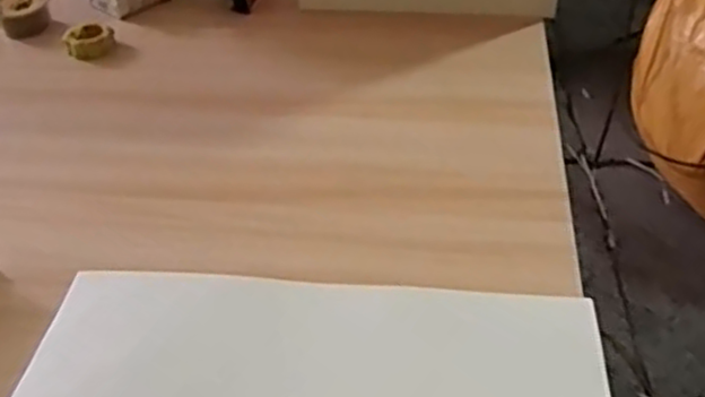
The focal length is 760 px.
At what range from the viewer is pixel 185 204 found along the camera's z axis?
79.9 centimetres

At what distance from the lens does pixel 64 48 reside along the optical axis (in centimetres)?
105.0

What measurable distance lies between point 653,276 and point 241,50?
1158 millimetres

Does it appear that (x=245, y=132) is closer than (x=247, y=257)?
No

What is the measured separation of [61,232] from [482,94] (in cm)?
51.6

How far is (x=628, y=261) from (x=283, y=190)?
121.5 cm

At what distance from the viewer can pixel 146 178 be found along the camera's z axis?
0.826m

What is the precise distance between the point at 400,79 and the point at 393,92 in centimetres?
3.3

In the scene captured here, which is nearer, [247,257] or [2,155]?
[247,257]

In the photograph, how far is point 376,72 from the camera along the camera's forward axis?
3.220 feet

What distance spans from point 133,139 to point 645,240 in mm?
1367

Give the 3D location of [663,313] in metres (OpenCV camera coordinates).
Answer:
(0.671, 0.252, 1.653)

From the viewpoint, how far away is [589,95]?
227.4 cm

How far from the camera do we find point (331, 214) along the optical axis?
0.778 m

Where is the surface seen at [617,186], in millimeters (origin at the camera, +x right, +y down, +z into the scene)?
(683, -29, 1991)

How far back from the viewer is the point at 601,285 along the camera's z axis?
1710 mm

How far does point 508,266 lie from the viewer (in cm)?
71.1

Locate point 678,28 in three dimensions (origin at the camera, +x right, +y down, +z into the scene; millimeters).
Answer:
(754, -390, 1811)

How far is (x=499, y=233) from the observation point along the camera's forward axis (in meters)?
0.742

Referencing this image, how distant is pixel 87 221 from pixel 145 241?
0.070m

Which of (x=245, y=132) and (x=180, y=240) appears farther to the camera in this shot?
(x=245, y=132)
